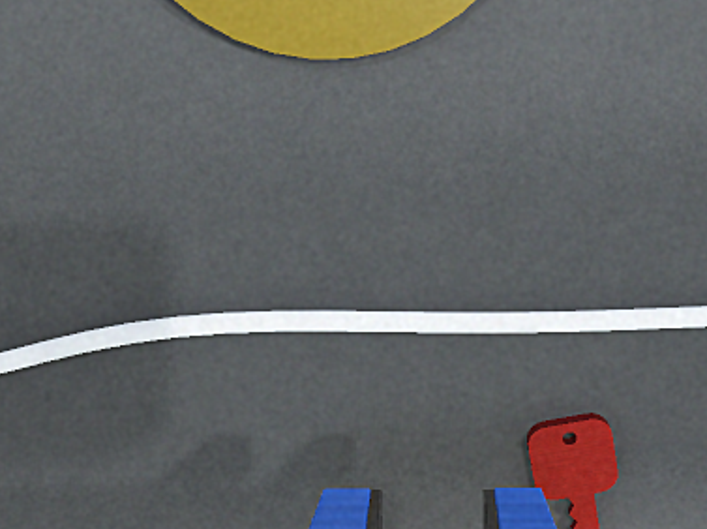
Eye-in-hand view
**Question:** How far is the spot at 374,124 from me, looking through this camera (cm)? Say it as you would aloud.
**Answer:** nineteen centimetres

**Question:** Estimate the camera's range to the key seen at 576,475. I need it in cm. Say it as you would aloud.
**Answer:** twenty-one centimetres

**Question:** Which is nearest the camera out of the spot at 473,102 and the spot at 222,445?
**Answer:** the spot at 473,102

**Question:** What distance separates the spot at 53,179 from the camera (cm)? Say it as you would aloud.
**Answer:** twenty centimetres

